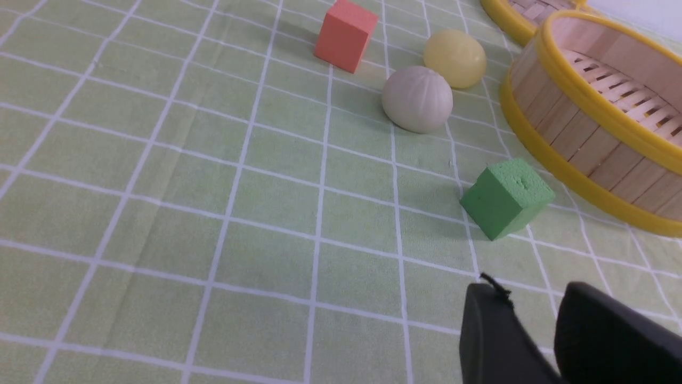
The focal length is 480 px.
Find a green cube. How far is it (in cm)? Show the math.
Location: (506, 198)
Opposite edges: (476, 223), (535, 170)
Apparent size = √((535 − 476)² + (223 − 170)²) = 79 px
Physical size ≈ 4.8 cm
Distance = focal length × physical size ÷ apparent size = 480 × 4.8 ÷ 79 = 29.2 cm
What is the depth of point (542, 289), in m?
0.284
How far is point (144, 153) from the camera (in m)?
0.254
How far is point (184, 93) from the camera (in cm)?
29.5
